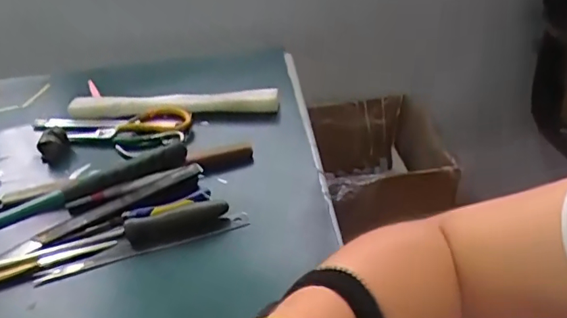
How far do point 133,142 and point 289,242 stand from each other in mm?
286

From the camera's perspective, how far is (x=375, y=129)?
150.0cm

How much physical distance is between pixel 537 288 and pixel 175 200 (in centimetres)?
36.4

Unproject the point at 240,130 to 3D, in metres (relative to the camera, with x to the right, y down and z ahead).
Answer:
(-0.058, -0.039, 0.678)

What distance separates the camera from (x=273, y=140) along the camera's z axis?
657 mm

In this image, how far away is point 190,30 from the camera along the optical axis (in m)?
1.016

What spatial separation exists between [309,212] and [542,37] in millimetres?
1006

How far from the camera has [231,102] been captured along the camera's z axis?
70.4cm

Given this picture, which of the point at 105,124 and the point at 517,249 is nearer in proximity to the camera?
the point at 517,249

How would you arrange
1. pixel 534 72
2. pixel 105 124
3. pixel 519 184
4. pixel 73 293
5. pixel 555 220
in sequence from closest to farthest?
pixel 555 220 → pixel 73 293 → pixel 105 124 → pixel 534 72 → pixel 519 184

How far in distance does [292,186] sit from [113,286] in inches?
8.63

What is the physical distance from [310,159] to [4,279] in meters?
0.344

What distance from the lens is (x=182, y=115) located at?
0.690m

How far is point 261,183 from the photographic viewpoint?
0.580 meters

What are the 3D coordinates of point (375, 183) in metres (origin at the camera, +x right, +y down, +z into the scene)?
(0.197, 0.053, 1.078)

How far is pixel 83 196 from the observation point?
555mm

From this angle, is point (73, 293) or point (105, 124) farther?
point (105, 124)

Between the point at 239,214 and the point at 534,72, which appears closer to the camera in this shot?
the point at 239,214

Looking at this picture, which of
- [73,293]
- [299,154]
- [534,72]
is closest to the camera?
[73,293]

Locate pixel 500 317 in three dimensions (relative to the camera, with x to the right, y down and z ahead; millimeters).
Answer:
(129, 94, 298)

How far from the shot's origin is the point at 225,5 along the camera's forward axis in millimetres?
831

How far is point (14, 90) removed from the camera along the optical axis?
86.2cm

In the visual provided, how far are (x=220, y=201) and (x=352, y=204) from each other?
61.0 centimetres
